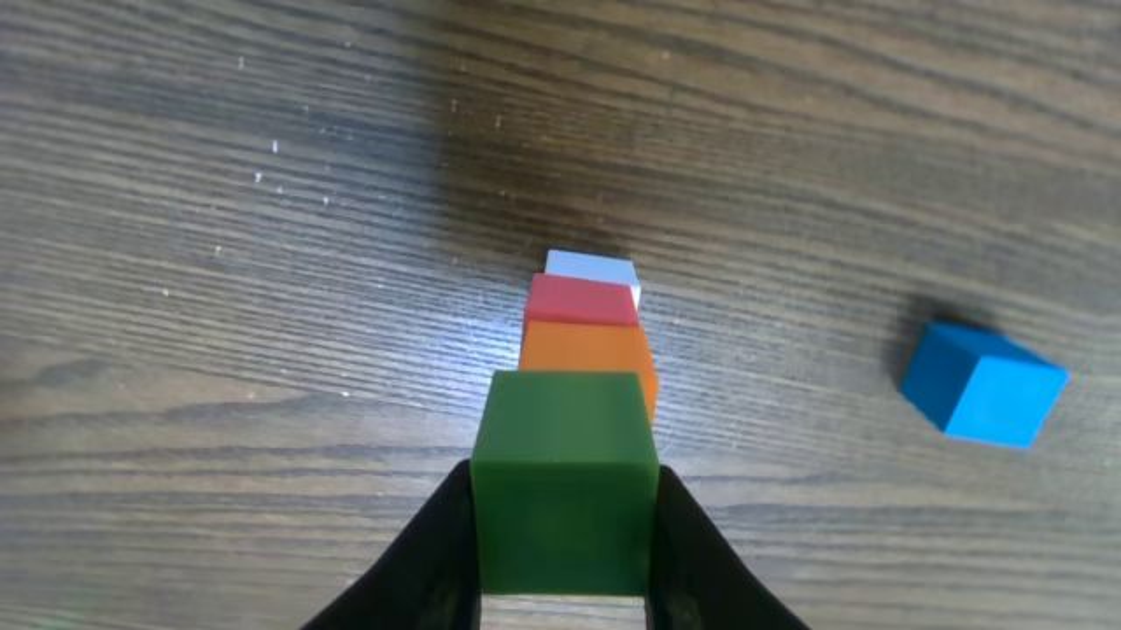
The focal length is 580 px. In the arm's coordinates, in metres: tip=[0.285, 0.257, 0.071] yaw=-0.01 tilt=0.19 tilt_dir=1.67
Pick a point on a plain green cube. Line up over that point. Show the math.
Plain green cube: pixel (564, 459)
Going straight down, the gripper lands at: (559, 497)
Error right in the picture: about 0.001 m
Error up in the picture: about 0.015 m
Picture right, in the arm's axes = (cos(yaw), sin(yaw)) = (cos(-0.01), sin(-0.01)) = (1.000, -0.010)
Picture up, in the arm's axes = (-sin(yaw), cos(yaw)) = (0.010, 1.000)
Move = error right * picture right + error up * picture up = 0.001 * (1.000, -0.010) + 0.015 * (0.010, 1.000) = (0.001, 0.015) m
New position = tip + move = (0.285, 0.257) + (0.001, 0.015) = (0.286, 0.272) m
Distance to move = sqrt(0.001^2 + 0.015^2) = 0.015 m
Already lined up (within 0.02 m)? 0.015 < 0.02, so yes
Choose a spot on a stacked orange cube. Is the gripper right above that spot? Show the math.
Stacked orange cube: pixel (589, 347)
Going straight down, the gripper lands at: (559, 497)
Error right in the picture: about 0.005 m
Error up in the picture: about 0.018 m
Picture right, in the arm's axes = (cos(yaw), sin(yaw)) = (cos(-0.01), sin(-0.01)) = (1.000, -0.010)
Picture up, in the arm's axes = (-sin(yaw), cos(yaw)) = (0.010, 1.000)
Move = error right * picture right + error up * picture up = 0.005 * (1.000, -0.010) + 0.018 * (0.010, 1.000) = (0.005, 0.018) m
New position = tip + move = (0.285, 0.257) + (0.005, 0.018) = (0.290, 0.275) m
Distance to move = sqrt(0.005^2 + 0.018^2) = 0.019 m
Lined up (within 0.02 m)? 0.019 < 0.02, so yes
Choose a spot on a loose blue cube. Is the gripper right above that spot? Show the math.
Loose blue cube: pixel (981, 380)
Going straight down, the gripper lands at: (559, 497)
Error right in the picture: about 0.115 m
Error up in the picture: about -0.003 m
Picture right, in the arm's axes = (cos(yaw), sin(yaw)) = (cos(-0.01), sin(-0.01)) = (1.000, -0.010)
Picture up, in the arm's axes = (-sin(yaw), cos(yaw)) = (0.010, 1.000)
Move = error right * picture right + error up * picture up = 0.115 * (1.000, -0.010) + (-0.003) * (0.010, 1.000) = (0.115, -0.004) m
New position = tip + move = (0.285, 0.257) + (0.115, -0.004) = (0.400, 0.253) m
Distance to move = sqrt(0.115^2 + (-0.004)^2) = 0.115 m
Lined up (within 0.02 m)? 0.115 >= 0.02, so no
